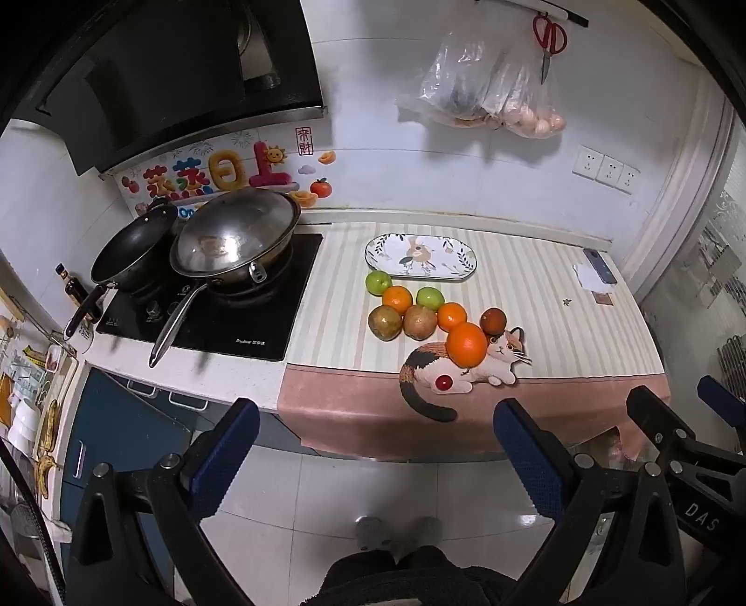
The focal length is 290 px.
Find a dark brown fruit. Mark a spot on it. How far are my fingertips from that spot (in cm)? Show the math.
Where the fingertips would meet: pixel (374, 390), depth: about 13.1 cm
Dark brown fruit: pixel (493, 321), depth: about 54.1 cm
Forward = object depth - fingertip depth = 54.1 - 13.1 = 41.0 cm
Right of the fingertips: about 23.8 cm
Down from the fingertips: about -2.5 cm
Distance = sqrt(forward^2 + right^2 + down^2) = sqrt(41.0^2 + 23.8^2 + (-2.5)^2) = 47.5 cm
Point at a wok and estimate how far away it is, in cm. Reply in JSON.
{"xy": [235, 239], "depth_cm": 49.7}
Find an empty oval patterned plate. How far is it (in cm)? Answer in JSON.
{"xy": [420, 258], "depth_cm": 70.4}
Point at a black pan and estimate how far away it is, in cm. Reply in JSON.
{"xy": [135, 249], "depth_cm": 67.8}
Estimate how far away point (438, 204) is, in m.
0.754
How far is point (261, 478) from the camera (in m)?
1.037
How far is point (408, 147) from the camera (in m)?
0.621
